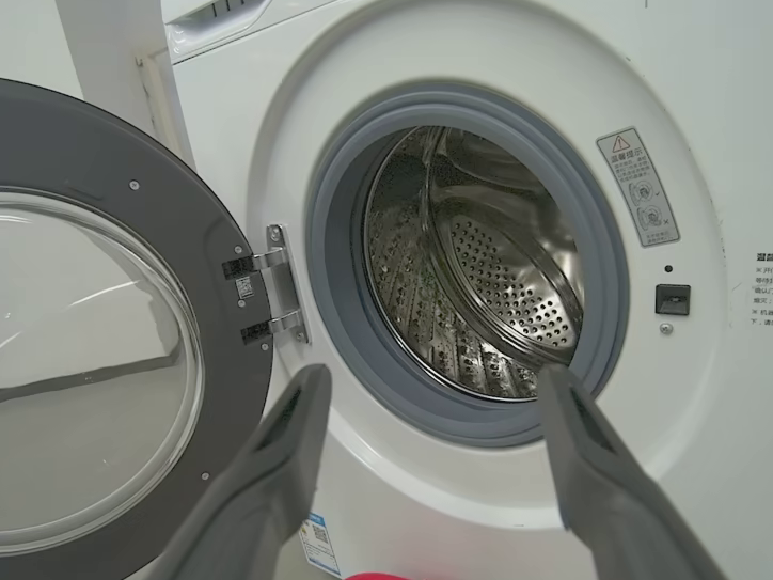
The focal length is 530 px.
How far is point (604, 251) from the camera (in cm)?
37.0
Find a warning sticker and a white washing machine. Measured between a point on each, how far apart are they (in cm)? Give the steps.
Warning sticker: pixel (619, 144), depth ≈ 34.3 cm
White washing machine: pixel (525, 105), depth ≈ 37.1 cm
Gap across the image ≈ 6.8 cm
Depth gap = 37.1 - 34.3 = 2.8 cm
Straight-line distance = sqrt(gap across the image^2 + depth gap^2) = sqrt(6.8^2 + 2.8^2) = 7.4 cm
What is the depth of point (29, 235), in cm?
41.3
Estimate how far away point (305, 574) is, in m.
0.792
